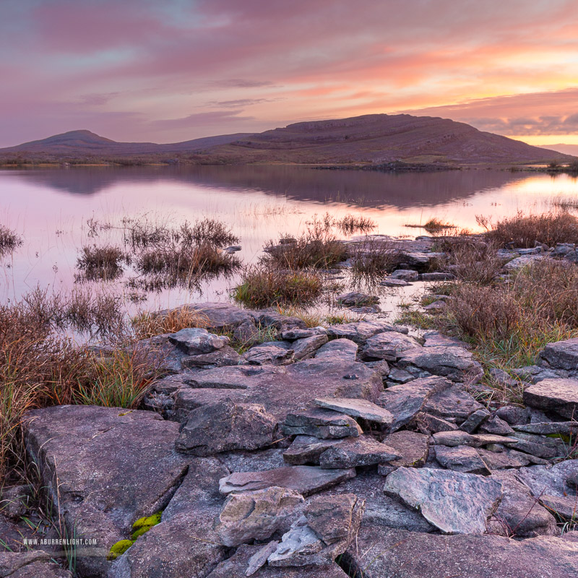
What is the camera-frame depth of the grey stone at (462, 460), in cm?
311.7
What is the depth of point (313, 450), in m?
3.02
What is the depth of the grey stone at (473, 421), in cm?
383.6
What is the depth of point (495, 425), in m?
3.85
